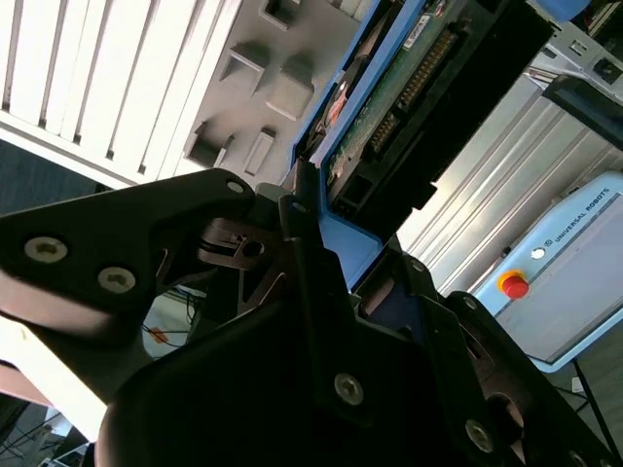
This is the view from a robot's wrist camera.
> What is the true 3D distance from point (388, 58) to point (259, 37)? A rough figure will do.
30 cm
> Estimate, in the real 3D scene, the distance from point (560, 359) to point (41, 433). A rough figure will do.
225 cm
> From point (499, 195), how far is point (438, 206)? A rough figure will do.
8 cm
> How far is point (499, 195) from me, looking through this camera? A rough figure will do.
48 cm
